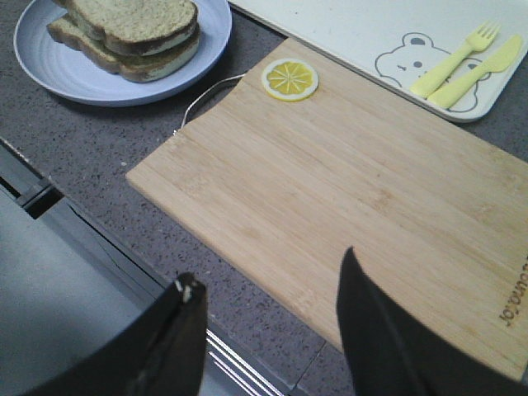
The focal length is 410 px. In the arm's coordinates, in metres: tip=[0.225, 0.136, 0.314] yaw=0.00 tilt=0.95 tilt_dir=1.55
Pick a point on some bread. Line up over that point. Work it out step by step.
Bread: pixel (142, 28)
Spot straight below the gripper: (264, 390)
Gap right in the image ≈ -0.115 m
Gap up in the image ≈ 0.312 m
Image right, in the arm's axes = (cos(yaw), sin(yaw)) = (cos(0.00), sin(0.00)) = (1.000, 0.000)
Image up, in the arm's axes = (-sin(yaw), cos(yaw)) = (0.000, 1.000)
Move = gap right × image right + gap up × image up = -0.115 × (1.000, 0.000) + 0.312 × (0.000, 1.000) = (-0.115, 0.312) m
New position = tip + move = (0.225, 0.136) + (-0.115, 0.312) = (0.110, 0.448) m
Distance to move = √((-0.115)² + 0.312²) = 0.333 m
Lined up before the move (within 0.02 m)? 0.333 ≥ 0.02, so no
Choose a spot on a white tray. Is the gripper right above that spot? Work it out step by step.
White tray: pixel (365, 35)
Spot straight below the gripper: (264, 390)
Gap right in the image ≈ 0.122 m
Gap up in the image ≈ 0.375 m
Image right, in the arm's axes = (cos(yaw), sin(yaw)) = (cos(0.00), sin(0.00)) = (1.000, 0.000)
Image up, in the arm's axes = (-sin(yaw), cos(yaw)) = (0.000, 1.000)
Move = gap right × image right + gap up × image up = 0.122 × (1.000, 0.000) + 0.375 × (0.000, 1.000) = (0.122, 0.375) m
New position = tip + move = (0.225, 0.136) + (0.122, 0.375) = (0.347, 0.511) m
Distance to move = √(0.122² + 0.375²) = 0.394 m
Lined up (within 0.02 m)? 0.394 ≥ 0.02, so no
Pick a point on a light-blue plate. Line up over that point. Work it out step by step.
Light-blue plate: pixel (59, 68)
Spot straight below the gripper: (264, 390)
Gap right in the image ≈ -0.215 m
Gap up in the image ≈ 0.313 m
Image right, in the arm's axes = (cos(yaw), sin(yaw)) = (cos(0.00), sin(0.00)) = (1.000, 0.000)
Image up, in the arm's axes = (-sin(yaw), cos(yaw)) = (0.000, 1.000)
Move = gap right × image right + gap up × image up = -0.215 × (1.000, 0.000) + 0.313 × (0.000, 1.000) = (-0.215, 0.313) m
New position = tip + move = (0.225, 0.136) + (-0.215, 0.313) = (0.010, 0.449) m
Distance to move = √((-0.215)² + 0.313²) = 0.380 m
Lined up before the move (within 0.02 m)? 0.380 ≥ 0.02, so no
